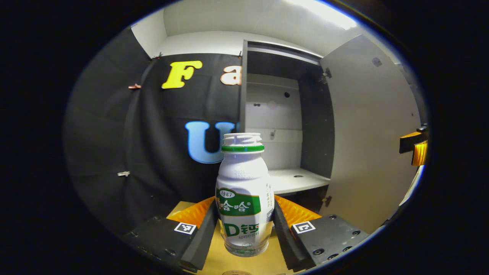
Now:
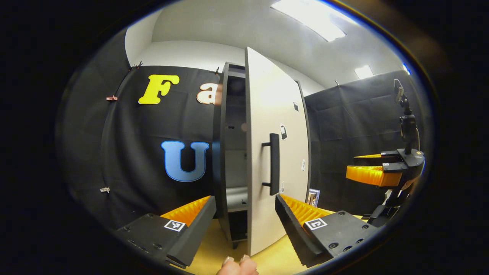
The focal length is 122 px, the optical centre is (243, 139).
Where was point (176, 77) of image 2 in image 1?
[199, 62]
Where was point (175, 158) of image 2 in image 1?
[199, 138]
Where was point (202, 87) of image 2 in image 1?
[226, 69]
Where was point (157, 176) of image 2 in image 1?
[180, 158]
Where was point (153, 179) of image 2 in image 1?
[176, 161]
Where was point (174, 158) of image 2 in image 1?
[198, 139]
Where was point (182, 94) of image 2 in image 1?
[206, 77]
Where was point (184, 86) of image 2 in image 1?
[207, 70]
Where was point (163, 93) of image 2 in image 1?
[187, 77]
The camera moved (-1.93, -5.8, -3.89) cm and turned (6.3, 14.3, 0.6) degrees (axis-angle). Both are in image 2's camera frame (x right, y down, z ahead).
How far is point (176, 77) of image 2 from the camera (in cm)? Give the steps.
In image 1: (199, 62)
Lens distortion: too large to triangulate
Depth ≈ 76.7 cm
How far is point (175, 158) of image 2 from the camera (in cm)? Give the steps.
In image 1: (199, 138)
Lens distortion: too large to triangulate
Depth ≈ 67.0 cm
